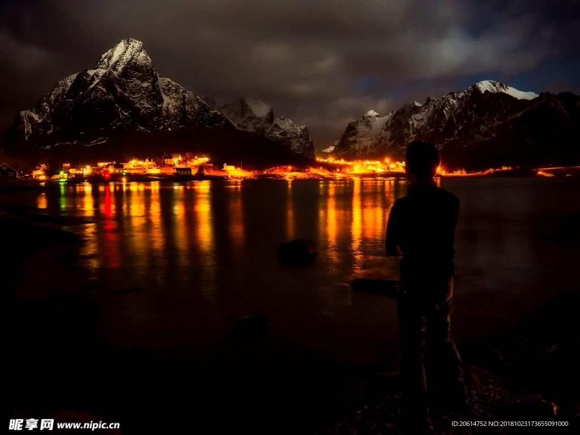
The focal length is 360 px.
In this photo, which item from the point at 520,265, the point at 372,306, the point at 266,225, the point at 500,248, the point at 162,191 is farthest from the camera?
the point at 162,191

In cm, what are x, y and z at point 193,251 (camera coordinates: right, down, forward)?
(-482, 168, 1819)

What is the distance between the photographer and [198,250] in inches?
725

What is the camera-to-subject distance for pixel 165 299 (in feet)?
35.4

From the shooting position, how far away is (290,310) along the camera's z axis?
9.83 m

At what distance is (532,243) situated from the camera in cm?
2048

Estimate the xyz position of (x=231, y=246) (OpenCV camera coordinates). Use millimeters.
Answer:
(-3151, 1583, 19781)

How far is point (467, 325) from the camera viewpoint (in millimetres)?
8594

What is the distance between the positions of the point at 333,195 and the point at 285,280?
182 ft

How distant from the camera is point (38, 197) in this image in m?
58.5

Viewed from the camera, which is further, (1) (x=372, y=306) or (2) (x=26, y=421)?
(1) (x=372, y=306)

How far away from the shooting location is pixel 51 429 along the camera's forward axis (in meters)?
3.66

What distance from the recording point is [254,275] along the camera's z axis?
45.0 feet

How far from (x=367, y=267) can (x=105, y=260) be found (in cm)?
1132

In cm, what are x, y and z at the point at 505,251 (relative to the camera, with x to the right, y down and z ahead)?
(1081, 169, 1828)

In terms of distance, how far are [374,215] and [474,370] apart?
30159 millimetres

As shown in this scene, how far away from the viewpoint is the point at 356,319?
8.93 m

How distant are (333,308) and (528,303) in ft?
18.2

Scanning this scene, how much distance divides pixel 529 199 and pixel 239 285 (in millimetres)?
57935

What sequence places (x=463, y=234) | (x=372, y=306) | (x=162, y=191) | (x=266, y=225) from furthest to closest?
(x=162, y=191)
(x=266, y=225)
(x=463, y=234)
(x=372, y=306)

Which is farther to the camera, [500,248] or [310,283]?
[500,248]

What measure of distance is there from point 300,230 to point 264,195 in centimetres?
4470

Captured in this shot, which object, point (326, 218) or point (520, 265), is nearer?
point (520, 265)
